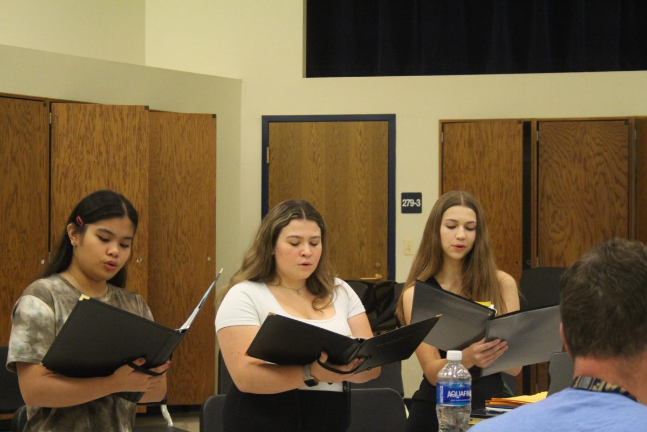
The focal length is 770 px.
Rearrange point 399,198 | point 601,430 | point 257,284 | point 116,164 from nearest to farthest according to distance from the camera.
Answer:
point 601,430 < point 257,284 < point 116,164 < point 399,198

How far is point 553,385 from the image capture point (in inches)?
89.7

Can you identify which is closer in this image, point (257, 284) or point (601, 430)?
point (601, 430)

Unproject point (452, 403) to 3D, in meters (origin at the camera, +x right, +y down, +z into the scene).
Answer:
(0.37, 0.53, 2.19)

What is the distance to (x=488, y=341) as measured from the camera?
7.90 ft

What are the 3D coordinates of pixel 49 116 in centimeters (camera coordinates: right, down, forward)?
(-190, -68, 530)

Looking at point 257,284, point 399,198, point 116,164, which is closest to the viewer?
point 257,284

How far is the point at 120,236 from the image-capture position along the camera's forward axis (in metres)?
2.26

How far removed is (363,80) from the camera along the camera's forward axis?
20.8 feet

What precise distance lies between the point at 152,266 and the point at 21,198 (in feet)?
3.39

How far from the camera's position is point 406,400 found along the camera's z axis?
5984mm

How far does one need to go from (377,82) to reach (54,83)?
2.52 m

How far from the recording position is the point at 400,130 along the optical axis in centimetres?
629

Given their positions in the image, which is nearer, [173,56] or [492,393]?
[492,393]

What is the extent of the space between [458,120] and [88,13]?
10.3 ft

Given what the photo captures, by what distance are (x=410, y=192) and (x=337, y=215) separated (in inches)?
24.7

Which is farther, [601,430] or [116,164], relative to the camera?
[116,164]

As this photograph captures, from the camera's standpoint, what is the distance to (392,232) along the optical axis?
629 cm

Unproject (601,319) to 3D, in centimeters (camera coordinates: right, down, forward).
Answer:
(41, 15, 114)

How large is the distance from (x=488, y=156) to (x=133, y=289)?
288 cm

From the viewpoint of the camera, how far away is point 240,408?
2.28 meters

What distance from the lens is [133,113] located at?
212 inches

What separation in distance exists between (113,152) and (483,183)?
9.25ft
